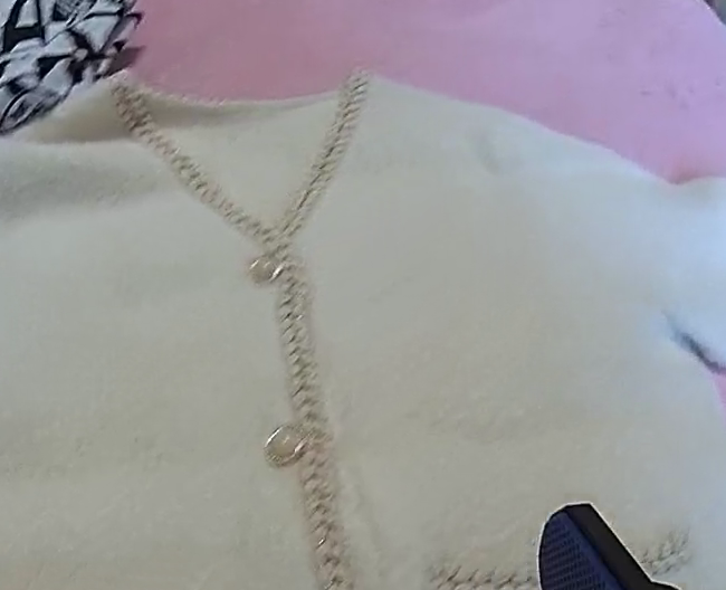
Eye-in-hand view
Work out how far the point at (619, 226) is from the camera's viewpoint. roughly 47.0cm
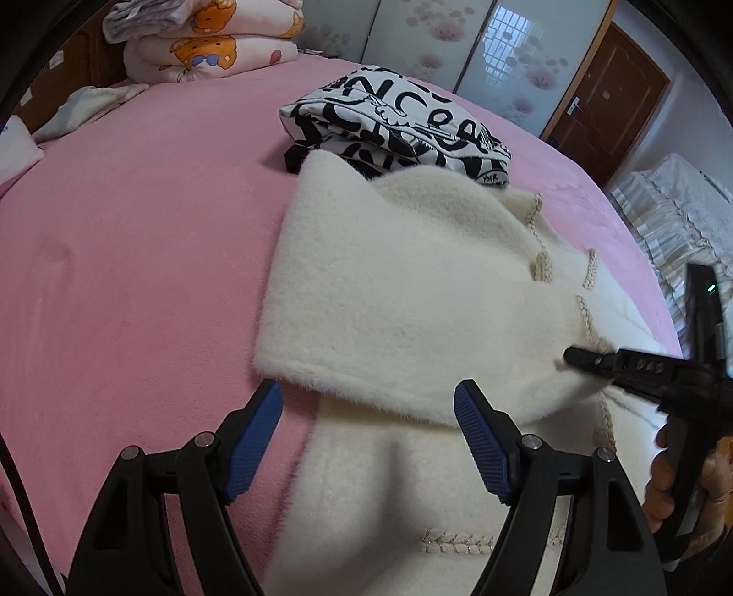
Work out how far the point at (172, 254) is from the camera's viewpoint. roughly 19.5cm
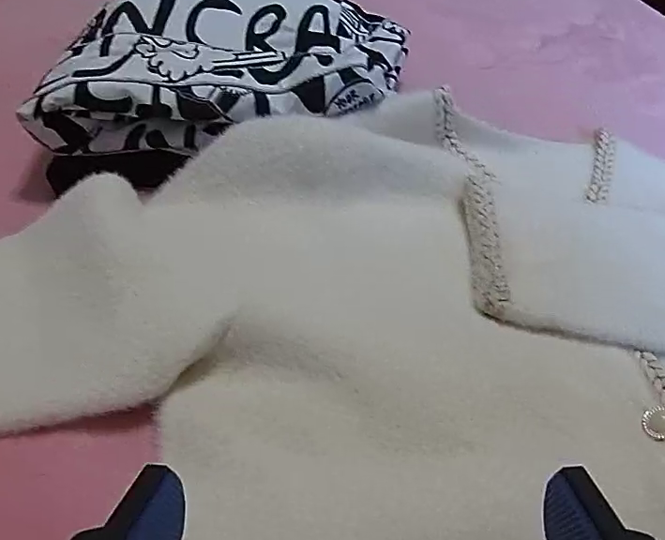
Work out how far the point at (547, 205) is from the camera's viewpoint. roughly 42.5cm
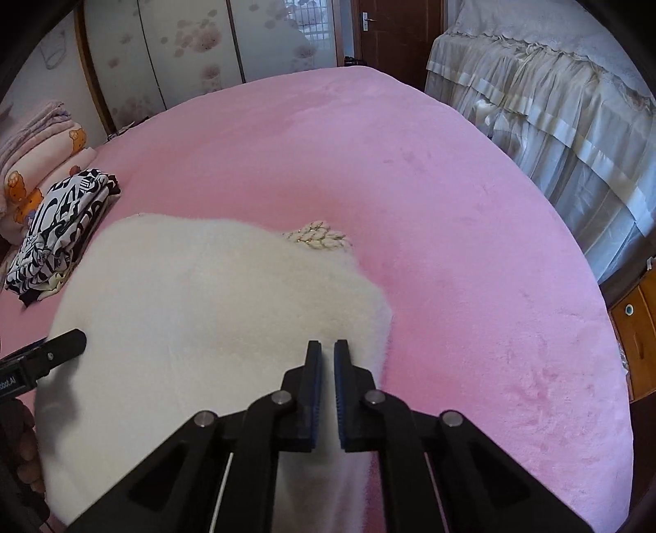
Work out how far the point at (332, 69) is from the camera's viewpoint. roughly 80.9cm
